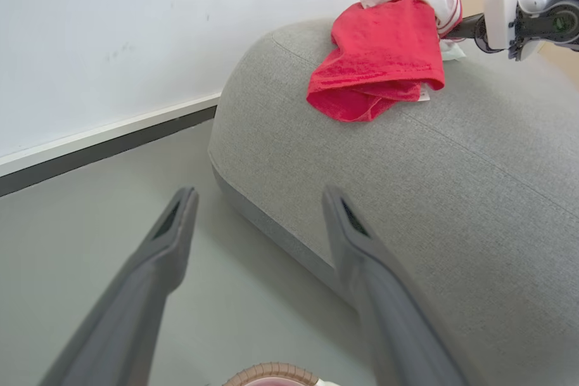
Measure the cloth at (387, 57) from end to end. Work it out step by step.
Real span ≈ 13.1 cm
Opposite edges: (314, 71), (439, 48)
Span in pixels = √((439 - 314)² + (71 - 48)²) = 127 px
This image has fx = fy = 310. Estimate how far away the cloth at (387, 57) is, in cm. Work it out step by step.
Depth = focal length × real span / span in pixels = 310 × 13.1 / 127 = 32.0 cm
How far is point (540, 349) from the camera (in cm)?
29.6
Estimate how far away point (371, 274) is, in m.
0.073
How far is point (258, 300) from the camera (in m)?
0.478
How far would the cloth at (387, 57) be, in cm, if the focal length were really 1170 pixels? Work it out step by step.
Depth = focal length × real span / span in pixels = 1170 × 13.1 / 127 = 120.7 cm
